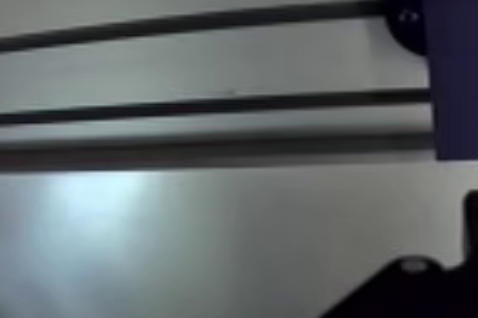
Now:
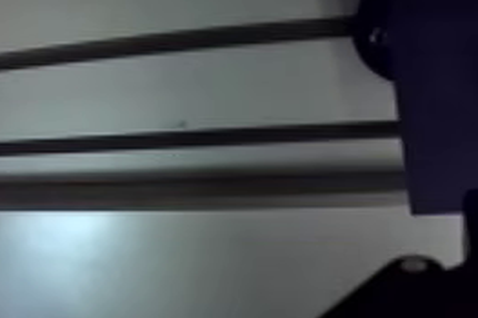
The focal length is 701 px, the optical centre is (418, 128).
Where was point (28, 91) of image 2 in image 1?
[87, 64]
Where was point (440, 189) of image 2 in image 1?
[465, 147]
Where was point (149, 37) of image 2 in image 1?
[202, 15]
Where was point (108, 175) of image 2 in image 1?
[157, 138]
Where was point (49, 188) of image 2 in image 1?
[101, 151]
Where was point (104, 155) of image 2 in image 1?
[155, 120]
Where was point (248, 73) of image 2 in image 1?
[290, 47]
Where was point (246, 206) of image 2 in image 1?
[284, 164]
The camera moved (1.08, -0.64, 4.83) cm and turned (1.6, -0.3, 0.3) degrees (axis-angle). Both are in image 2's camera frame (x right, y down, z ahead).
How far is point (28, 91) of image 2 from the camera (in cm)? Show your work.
Match in image 1: (87, 64)
Lens distortion: too large to triangulate
Depth ≈ 29.5 cm
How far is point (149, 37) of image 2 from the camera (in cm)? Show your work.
Match in image 1: (202, 15)
Lens distortion: too large to triangulate
Depth ≈ 28.4 cm
